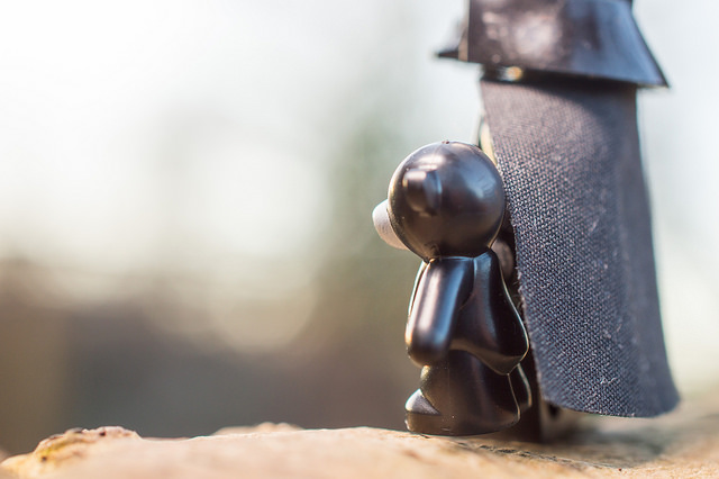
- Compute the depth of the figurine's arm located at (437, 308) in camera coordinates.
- 7.6 cm
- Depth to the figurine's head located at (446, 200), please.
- 7.8 cm
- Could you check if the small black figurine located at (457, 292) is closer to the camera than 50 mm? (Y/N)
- N
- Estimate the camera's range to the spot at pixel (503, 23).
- 10.0 cm
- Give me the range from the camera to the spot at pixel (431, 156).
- 7.9 cm
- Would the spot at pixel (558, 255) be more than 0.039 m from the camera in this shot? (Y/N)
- Y
